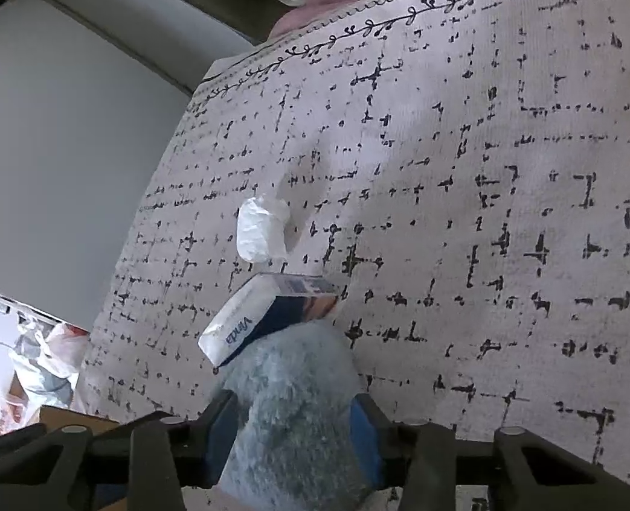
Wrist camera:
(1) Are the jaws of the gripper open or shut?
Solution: The jaws of the gripper are open.
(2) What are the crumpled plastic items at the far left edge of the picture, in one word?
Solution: Bags
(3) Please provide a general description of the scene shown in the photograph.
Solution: A black gripper with two jaws is positioned above a pale surface covered in fabric with a dark, script-like pattern. A fuzzy grey-blue object lies between the jaws, with a printed package and a small white item just beyond it. A plain grey surface and some plastic bags are visible on the left.
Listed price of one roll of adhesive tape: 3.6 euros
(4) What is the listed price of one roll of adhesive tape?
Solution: The listed price of one roll of adhesive tape is 3.6 euros.
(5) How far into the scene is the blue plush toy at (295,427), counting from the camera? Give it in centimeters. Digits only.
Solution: 15.6
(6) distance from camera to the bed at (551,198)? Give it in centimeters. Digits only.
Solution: 18.2
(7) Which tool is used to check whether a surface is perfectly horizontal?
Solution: A spirit level
